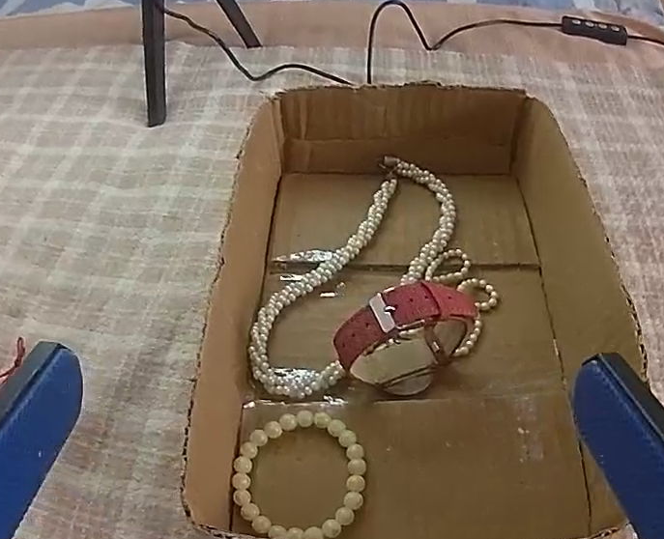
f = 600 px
point column 521, row 349 distance from lens	295 mm
est. distance point column 216, row 353 to point column 501, row 191	214 mm
larger camera distance point column 501, row 191 or point column 1, row 70	Point column 1, row 70
nearer item, point column 60, row 287 vs point column 612, row 158	Point column 60, row 287
camera depth of point column 411, row 270	322 mm
